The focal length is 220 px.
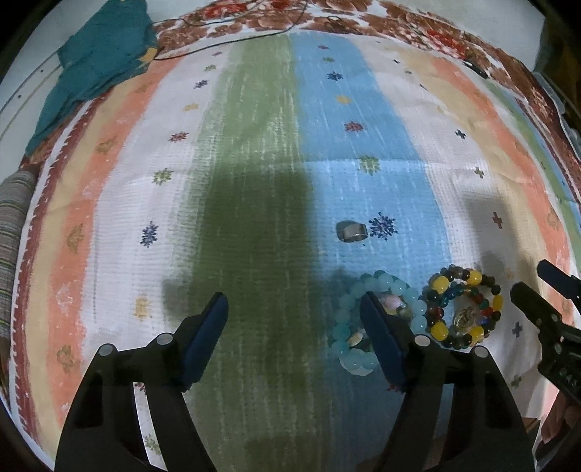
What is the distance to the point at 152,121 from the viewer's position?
0.214 meters

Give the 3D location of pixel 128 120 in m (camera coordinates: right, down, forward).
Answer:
(-0.242, -0.173, 0.223)

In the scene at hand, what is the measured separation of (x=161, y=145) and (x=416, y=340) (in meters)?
0.269

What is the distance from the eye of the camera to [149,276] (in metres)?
0.144

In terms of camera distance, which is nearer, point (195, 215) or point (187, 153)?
point (195, 215)

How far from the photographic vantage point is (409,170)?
181mm

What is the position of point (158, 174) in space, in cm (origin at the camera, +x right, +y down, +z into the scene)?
(-13.1, -6.3, 18.0)

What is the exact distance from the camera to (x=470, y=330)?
0.123 meters

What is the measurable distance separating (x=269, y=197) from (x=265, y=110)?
115 mm

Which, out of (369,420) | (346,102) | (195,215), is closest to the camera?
(369,420)

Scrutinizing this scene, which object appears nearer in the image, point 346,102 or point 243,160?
point 243,160

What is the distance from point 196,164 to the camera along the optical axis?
184 mm

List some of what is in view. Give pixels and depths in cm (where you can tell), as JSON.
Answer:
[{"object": "striped cloth", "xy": [254, 145], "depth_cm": 19.3}, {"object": "striped roll", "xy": [11, 225]}, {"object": "thin black cable", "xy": [226, 42]}, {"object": "teal cloth", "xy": [98, 69]}, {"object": "multicoloured bead bracelet", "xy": [468, 305]}, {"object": "light blue bead bracelet", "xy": [396, 291]}]

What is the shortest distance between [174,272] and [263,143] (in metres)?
0.137

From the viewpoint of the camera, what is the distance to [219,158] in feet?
0.613

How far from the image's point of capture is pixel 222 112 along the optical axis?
0.700 ft

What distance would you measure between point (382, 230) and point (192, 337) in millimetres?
146

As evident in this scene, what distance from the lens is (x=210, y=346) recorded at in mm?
85
